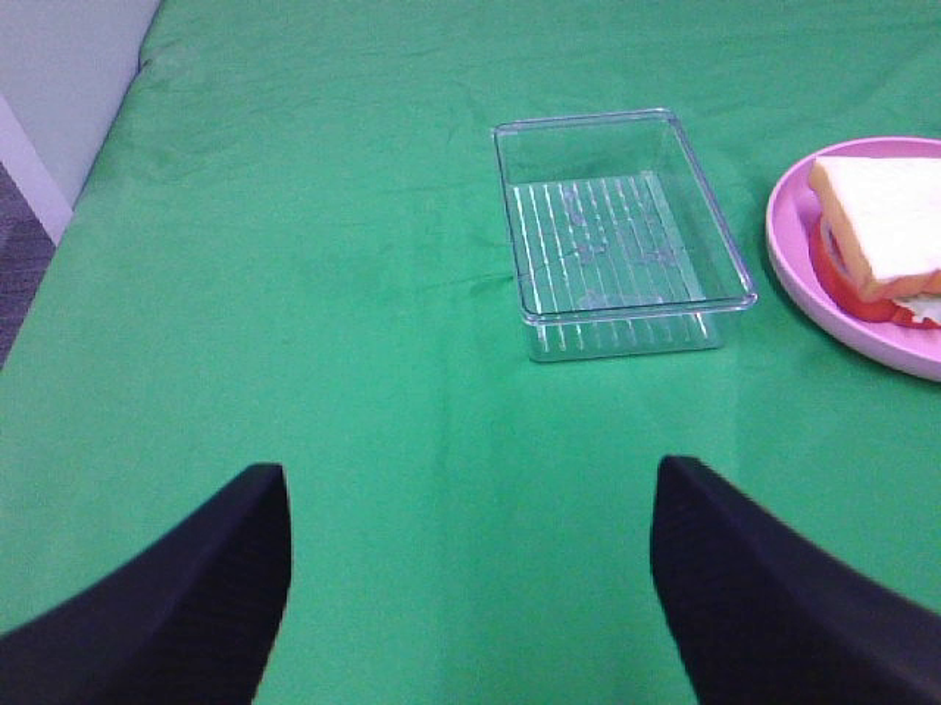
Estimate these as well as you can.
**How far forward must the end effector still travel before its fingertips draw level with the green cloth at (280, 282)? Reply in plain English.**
The fingertips would draw level with the green cloth at (280, 282) after a forward move of 37.2 cm.

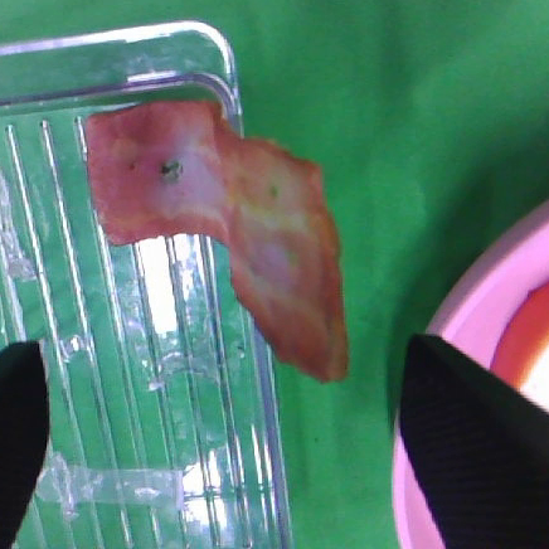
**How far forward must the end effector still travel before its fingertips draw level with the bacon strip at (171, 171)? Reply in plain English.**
The fingertips would draw level with the bacon strip at (171, 171) after a forward move of 8.7 cm.

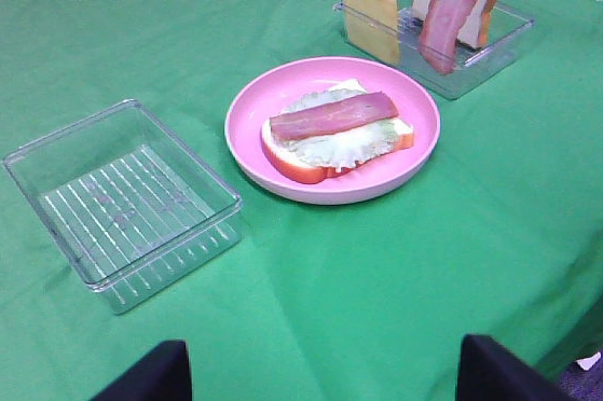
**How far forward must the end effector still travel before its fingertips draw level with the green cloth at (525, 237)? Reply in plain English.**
The fingertips would draw level with the green cloth at (525, 237) after a forward move of 32.5 cm.

